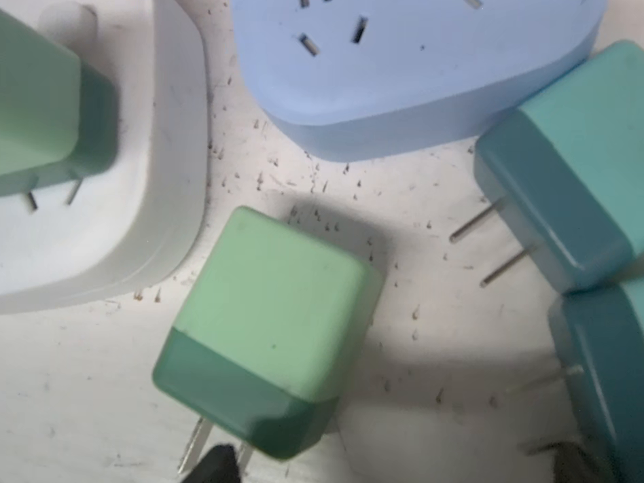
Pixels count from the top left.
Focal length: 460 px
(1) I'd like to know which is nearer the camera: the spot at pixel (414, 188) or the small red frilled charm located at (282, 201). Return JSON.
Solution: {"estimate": null}
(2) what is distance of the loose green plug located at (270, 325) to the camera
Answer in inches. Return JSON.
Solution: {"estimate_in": 4.3}
